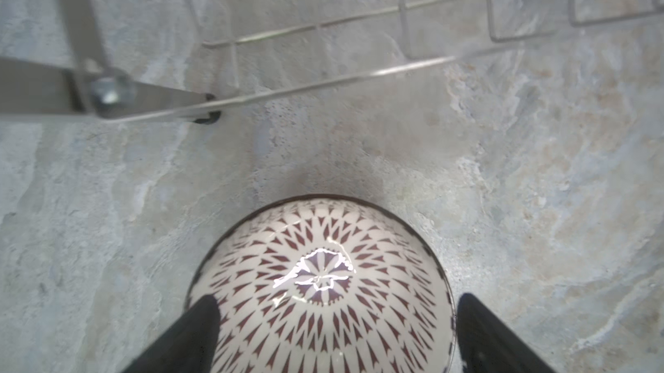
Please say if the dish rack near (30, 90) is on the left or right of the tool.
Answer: left
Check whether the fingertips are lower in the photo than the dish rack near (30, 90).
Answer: yes
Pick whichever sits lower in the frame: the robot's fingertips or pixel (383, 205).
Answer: the robot's fingertips
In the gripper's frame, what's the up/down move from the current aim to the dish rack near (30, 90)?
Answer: up by 0.07 metres
